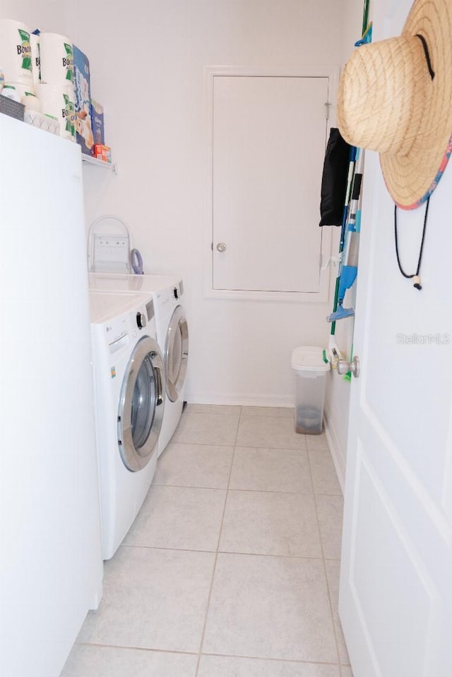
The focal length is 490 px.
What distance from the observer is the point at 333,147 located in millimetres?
2104

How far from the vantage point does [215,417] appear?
3234 millimetres

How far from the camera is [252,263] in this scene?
3213mm

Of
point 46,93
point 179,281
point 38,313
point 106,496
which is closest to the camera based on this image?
point 38,313

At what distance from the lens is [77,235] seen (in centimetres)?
131

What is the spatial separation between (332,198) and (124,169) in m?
1.54

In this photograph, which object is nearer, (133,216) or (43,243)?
(43,243)

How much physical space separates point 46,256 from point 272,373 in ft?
7.94

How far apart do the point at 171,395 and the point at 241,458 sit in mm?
518

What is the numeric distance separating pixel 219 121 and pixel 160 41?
58cm

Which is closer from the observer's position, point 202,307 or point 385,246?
point 385,246

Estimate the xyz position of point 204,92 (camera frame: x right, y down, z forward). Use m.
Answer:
(-0.13, -1.51, 3.01)

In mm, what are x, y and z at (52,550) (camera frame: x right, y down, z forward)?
(-433, 530, 1231)

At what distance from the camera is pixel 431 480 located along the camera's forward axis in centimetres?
85

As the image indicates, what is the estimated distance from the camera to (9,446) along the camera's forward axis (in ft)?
3.30

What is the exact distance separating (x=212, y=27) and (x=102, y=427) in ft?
8.28

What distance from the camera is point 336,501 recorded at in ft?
7.50

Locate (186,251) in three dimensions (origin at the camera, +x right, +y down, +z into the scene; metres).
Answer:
(-0.26, -0.57, 3.23)

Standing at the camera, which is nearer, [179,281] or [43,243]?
[43,243]

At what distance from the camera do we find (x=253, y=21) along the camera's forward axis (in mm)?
2918

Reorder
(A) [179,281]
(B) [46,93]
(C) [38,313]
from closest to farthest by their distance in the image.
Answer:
(C) [38,313], (B) [46,93], (A) [179,281]

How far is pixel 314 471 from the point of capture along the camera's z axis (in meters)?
2.57

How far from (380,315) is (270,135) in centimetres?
220
